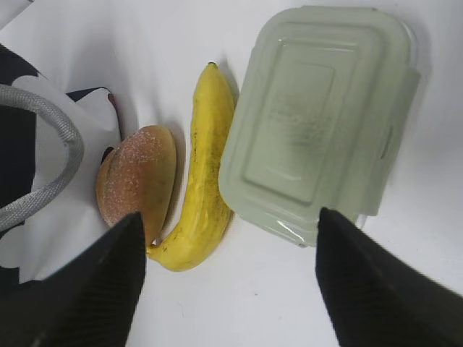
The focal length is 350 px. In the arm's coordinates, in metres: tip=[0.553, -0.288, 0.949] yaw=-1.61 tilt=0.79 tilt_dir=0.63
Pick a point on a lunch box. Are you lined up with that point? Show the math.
Lunch box: pixel (317, 122)
Going straight down, the gripper lands at: (345, 225)
Offset right in the picture ≈ 0.003 m
Offset up in the picture ≈ 0.062 m
Picture right, in the arm's axes = (cos(yaw), sin(yaw)) = (cos(-1.61), sin(-1.61)) = (-0.039, -0.999)
Picture up, in the arm's axes = (-sin(yaw), cos(yaw)) = (0.999, -0.039)
Move = offset right × picture right + offset up × picture up = 0.003 × (-0.039, -0.999) + 0.062 × (0.999, -0.039) = (0.062, -0.005) m
New position = tip + move = (0.553, -0.288) + (0.062, -0.005) = (0.615, -0.293) m
Distance to move = √(0.062² + (-0.005)²) = 0.062 m
Lined up (within 0.02 m)? 0.062 ≥ 0.02, so no
